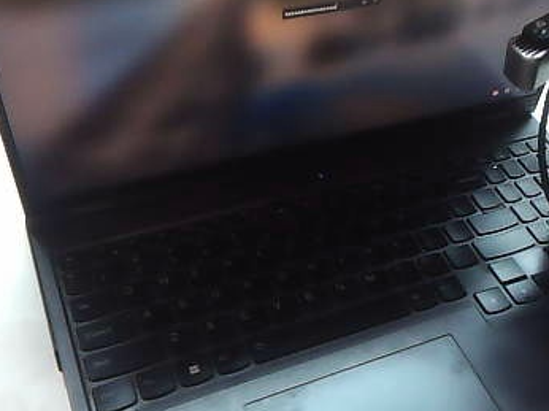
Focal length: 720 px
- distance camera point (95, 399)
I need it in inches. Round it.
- 14 inches
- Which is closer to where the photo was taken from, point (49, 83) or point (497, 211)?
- point (49, 83)
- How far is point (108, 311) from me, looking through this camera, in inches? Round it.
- 15 inches
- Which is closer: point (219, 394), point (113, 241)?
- point (219, 394)
